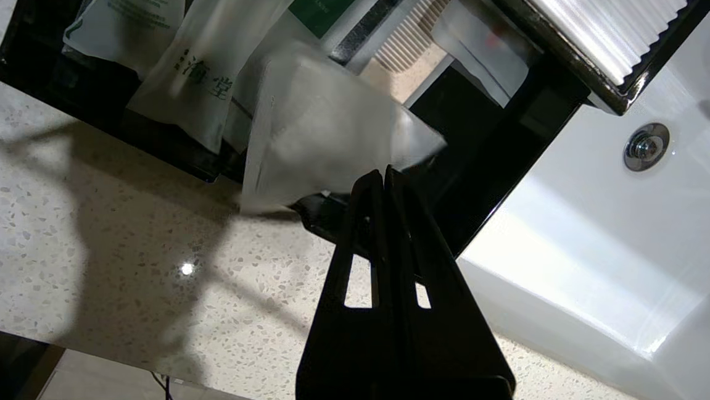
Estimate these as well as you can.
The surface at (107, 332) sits two hundred thirty-nine millimetres from the camera.
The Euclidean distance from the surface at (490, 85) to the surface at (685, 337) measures five hundred sixty millimetres.
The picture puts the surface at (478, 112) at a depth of two hundred eleven millimetres.
